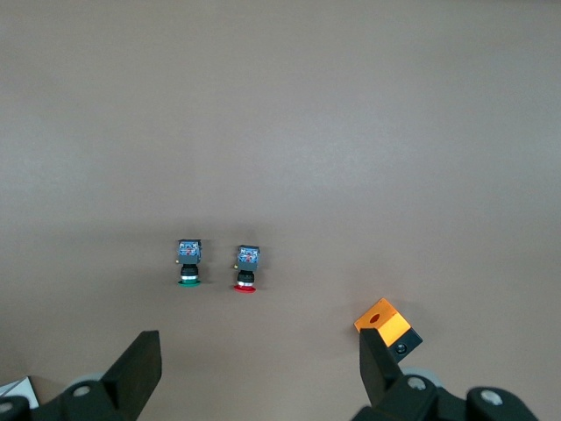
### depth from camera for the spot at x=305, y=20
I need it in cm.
56.6

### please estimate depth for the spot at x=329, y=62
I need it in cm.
57.2

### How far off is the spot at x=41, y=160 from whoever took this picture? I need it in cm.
57.3

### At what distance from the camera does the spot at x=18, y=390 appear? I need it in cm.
57.1

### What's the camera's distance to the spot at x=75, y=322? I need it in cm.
59.6

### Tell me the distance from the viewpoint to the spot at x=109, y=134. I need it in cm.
57.3

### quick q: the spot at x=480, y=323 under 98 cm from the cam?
Yes

